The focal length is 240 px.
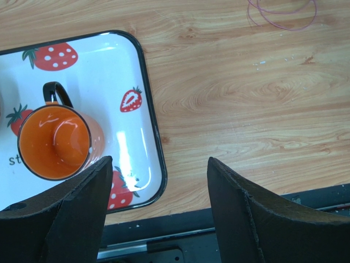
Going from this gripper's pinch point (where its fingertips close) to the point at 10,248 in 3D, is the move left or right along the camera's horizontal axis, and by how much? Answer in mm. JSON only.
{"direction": "left", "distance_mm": 27}

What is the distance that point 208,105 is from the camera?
37.5 cm

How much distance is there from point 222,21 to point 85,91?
0.242 metres

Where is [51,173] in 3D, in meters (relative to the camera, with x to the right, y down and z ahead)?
(-0.153, 0.052, 0.282)

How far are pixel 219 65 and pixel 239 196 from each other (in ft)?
1.048

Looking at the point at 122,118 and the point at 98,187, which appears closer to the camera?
the point at 98,187

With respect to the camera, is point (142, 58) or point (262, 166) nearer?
point (142, 58)

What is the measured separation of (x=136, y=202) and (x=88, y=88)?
0.613 ft

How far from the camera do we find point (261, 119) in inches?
15.02

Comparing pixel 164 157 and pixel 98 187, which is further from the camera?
pixel 164 157

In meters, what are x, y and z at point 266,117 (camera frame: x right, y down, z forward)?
(0.145, -0.022, 0.382)

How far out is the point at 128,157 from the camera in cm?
35.8

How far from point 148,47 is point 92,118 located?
5.49 inches

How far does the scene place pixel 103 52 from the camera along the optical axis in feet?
1.176

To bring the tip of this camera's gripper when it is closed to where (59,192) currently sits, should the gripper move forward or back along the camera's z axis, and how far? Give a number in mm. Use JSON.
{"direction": "back", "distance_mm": 62}

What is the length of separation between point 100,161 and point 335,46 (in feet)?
1.404

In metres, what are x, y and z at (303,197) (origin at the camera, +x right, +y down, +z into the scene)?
(0.211, 0.108, 0.398)

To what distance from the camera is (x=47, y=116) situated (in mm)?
290

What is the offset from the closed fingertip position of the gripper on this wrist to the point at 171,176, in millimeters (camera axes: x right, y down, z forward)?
(4, 49, 219)

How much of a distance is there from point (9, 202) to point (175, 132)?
276 mm

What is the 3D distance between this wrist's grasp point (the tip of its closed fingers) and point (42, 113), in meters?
0.204

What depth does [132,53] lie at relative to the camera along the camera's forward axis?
0.356m

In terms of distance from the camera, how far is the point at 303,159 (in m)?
0.386

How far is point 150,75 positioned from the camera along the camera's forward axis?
14.52 inches

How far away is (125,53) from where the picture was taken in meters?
0.358
